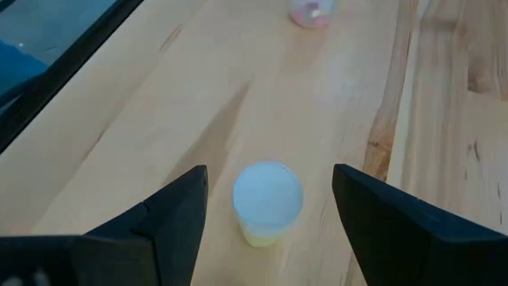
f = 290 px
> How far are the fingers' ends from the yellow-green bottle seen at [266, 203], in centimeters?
It measures 1.1 centimeters.
